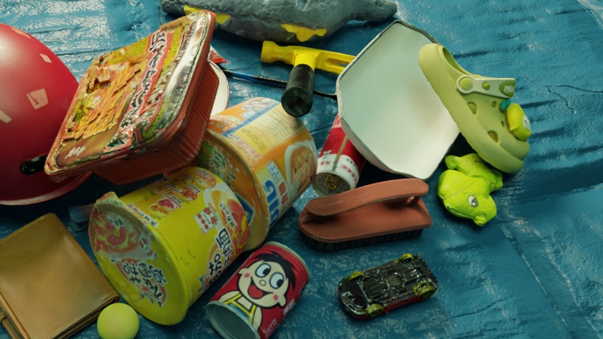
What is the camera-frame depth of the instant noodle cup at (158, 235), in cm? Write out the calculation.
Opposite edges: (220, 178), (118, 293)
Physical span parallel to the image plane ≈ 15.4 cm
Apparent span = √((220 - 118)² + (293 - 178)²) = 154 px
Focal length ≈ 670 px
Depth = focal length × physical span / apparent span = 670 × 15.4 / 154 = 67.0 cm
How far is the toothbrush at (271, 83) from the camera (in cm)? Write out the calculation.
Opposite edges: (223, 72), (336, 96)
Physical span parallel to the image plane ≈ 15.5 cm
Apparent span = √((336 - 223)² + (96 - 72)²) = 116 px
Depth = focal length × physical span / apparent span = 670 × 15.5 / 116 = 89.5 cm
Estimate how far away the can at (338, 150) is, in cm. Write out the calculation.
Opposite edges: (339, 117), (314, 190)
Physical span parallel to the image plane ≈ 9.3 cm
Apparent span = √((339 - 314)² + (190 - 117)²) = 77 px
Depth = focal length × physical span / apparent span = 670 × 9.3 / 77 = 80.9 cm
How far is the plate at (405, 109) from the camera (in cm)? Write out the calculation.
Opposite edges: (398, 19), (398, 174)
Physical span parallel to the image plane ≈ 19.2 cm
Apparent span = 174 - 19 = 155 px
Depth = focal length × physical span / apparent span = 670 × 19.2 / 155 = 83.0 cm
